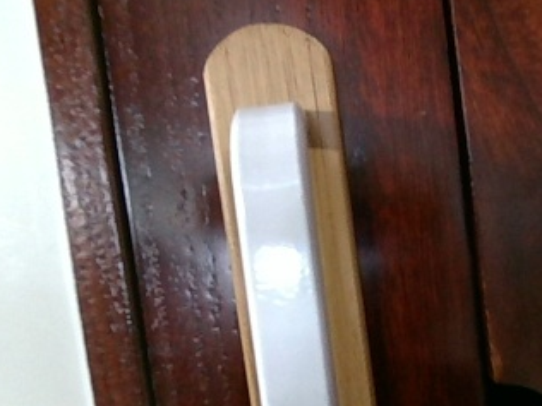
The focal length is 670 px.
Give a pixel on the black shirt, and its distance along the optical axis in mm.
I don't see the black shirt anywhere in the frame.
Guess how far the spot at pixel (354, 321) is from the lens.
148 mm
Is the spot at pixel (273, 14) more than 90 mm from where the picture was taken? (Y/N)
Y
